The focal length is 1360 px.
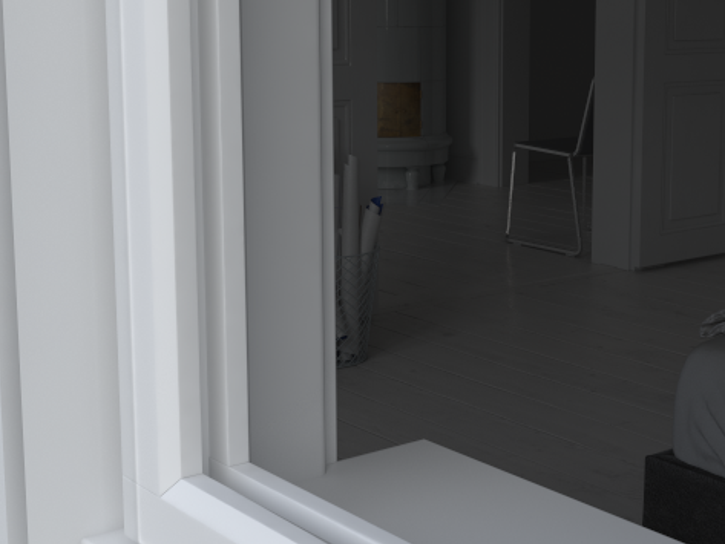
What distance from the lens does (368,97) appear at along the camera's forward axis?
456 centimetres

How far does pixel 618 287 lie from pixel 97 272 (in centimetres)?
465

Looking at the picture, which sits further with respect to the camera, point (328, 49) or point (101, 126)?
point (328, 49)

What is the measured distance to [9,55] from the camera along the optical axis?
2.21ft

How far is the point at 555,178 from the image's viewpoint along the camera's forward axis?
8394 mm

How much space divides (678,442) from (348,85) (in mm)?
2417

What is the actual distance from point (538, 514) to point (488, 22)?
7.34 m

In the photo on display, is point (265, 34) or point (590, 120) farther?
point (590, 120)

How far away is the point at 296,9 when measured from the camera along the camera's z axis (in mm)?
763

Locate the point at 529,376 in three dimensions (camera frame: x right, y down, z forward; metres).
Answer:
(0.50, 0.31, 4.02)

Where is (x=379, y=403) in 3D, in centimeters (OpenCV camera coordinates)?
(5, 36, 377)

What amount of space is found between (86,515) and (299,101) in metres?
0.25

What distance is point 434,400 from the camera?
379 cm

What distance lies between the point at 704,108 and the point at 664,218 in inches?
19.6

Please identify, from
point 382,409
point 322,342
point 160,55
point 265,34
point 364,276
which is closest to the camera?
point 160,55

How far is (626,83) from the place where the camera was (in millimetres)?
5410

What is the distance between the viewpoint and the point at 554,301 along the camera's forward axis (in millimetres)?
5004

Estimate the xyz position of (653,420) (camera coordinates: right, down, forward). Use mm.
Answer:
(772, 394, 3578)

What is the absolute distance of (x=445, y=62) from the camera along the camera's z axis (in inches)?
314

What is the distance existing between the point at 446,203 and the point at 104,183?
673 cm

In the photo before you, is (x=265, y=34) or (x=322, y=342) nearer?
(x=265, y=34)

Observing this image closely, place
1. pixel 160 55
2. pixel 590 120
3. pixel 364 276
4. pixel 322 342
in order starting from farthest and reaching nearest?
pixel 590 120 → pixel 364 276 → pixel 322 342 → pixel 160 55

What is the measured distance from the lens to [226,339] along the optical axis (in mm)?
679
